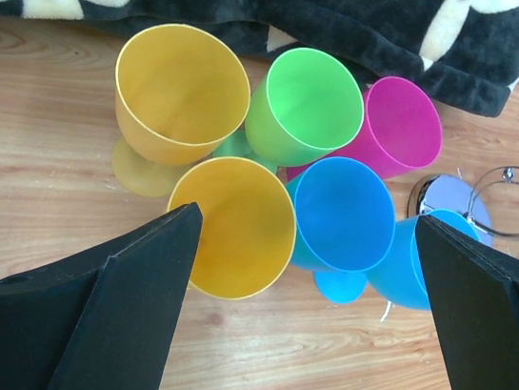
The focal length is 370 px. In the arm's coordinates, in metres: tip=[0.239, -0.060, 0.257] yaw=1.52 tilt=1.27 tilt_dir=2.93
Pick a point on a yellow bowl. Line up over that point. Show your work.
Yellow bowl: pixel (249, 232)
Going straight down, the gripper lands at: (210, 258)
Offset right in the picture ≈ 0.021 m
Offset up in the picture ≈ 0.019 m
Picture right, in the arm's axes = (cos(yaw), sin(yaw)) = (cos(1.52), sin(1.52)) = (0.051, 0.999)
Picture up, in the arm's axes = (-sin(yaw), cos(yaw)) = (-0.999, 0.051)
Move = offset right × picture right + offset up × picture up = 0.021 × (0.051, 0.999) + 0.019 × (-0.999, 0.051) = (-0.018, 0.022) m
Goal = tip + move = (0.239, -0.060) + (-0.018, 0.022) = (0.221, -0.038) m
Length of the move = √((-0.018)² + 0.022²) = 0.028 m
Lined up already (within 0.02 m)? 0.028 ≥ 0.02, so no
